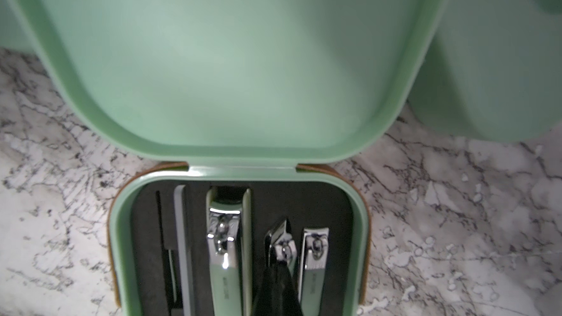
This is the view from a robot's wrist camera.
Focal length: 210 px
The planar move that aligns the end effector with the small clipper at <313, 257> is 1.6 cm right and 0.6 cm up.
The along-axis distance from the fingertips to the small clipper at <313, 257> works out to 0.7 cm.
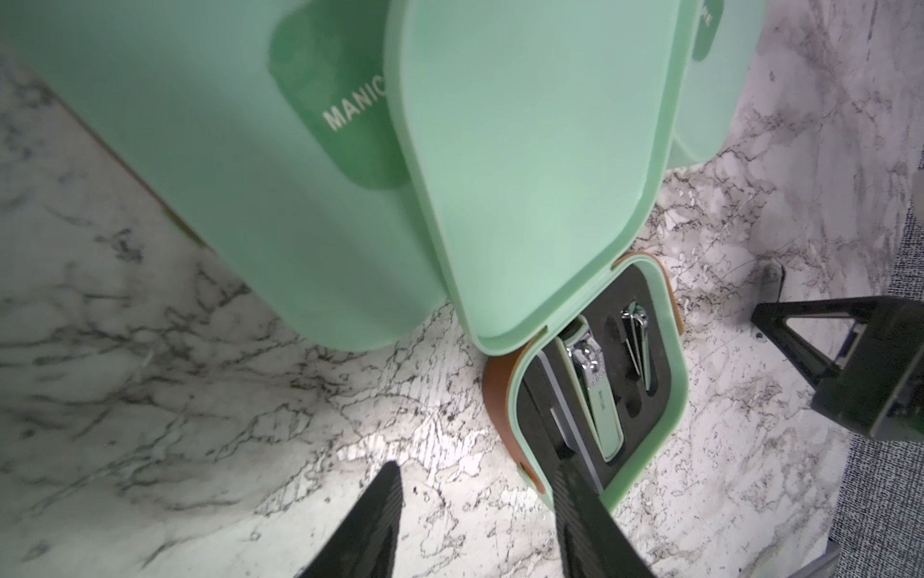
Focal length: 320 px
The planar move that aligns the end effector with the lid at <534, 95> is 1.5 cm right and 9.3 cm up.
The along-axis distance from the fingertips to the lid at <534, 95> works out to 2.5 cm.
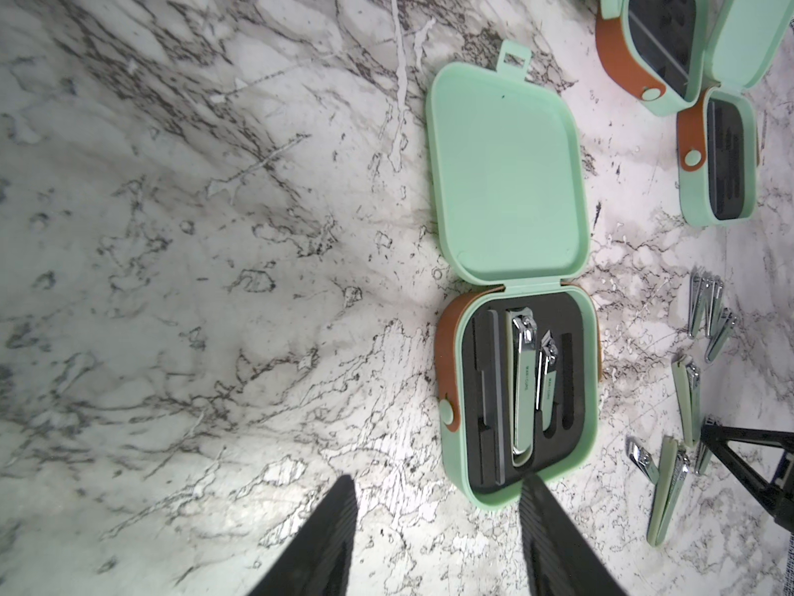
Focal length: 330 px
The planar move that aligns the end effector with the case at <503, 133> is 4.1 cm right and 8.3 cm up.
The along-axis distance from the fingertips to the case at <503, 133> works out to 14.6 cm.
